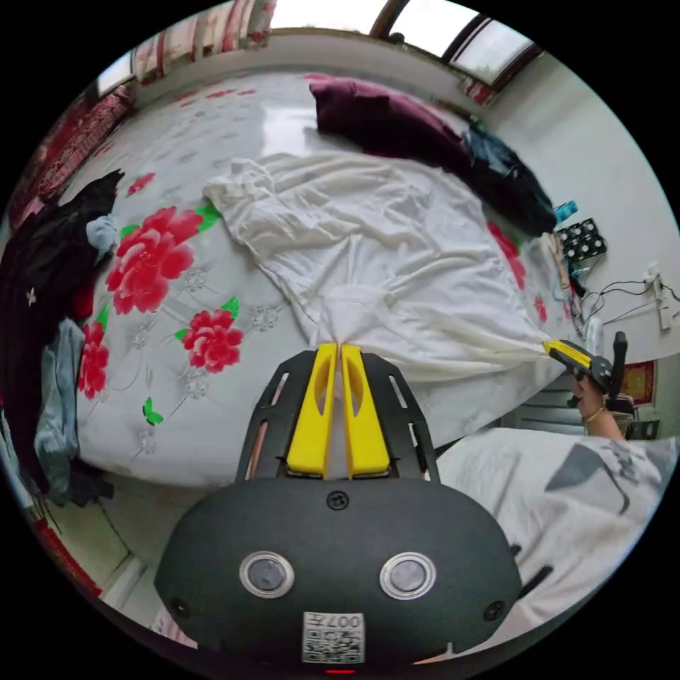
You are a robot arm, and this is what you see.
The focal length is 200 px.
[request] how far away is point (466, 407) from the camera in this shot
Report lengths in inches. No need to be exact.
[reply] Approx. 13 in
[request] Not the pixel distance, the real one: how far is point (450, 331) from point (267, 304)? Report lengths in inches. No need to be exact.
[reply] Approx. 13 in
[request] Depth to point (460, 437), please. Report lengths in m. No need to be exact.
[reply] Approx. 0.33 m
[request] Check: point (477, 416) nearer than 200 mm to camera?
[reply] Nope
